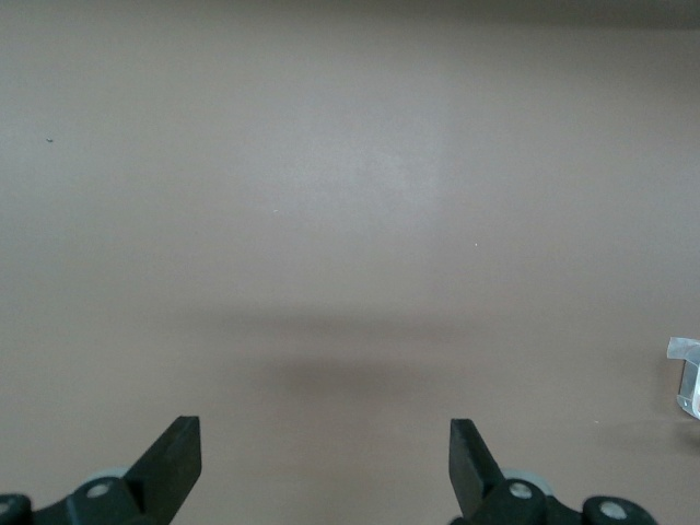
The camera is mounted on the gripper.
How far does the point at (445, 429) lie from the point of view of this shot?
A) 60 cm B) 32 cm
A
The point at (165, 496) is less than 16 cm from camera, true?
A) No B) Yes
B
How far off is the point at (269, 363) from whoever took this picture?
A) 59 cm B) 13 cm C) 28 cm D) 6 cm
A
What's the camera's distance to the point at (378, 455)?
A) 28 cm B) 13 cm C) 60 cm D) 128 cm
C
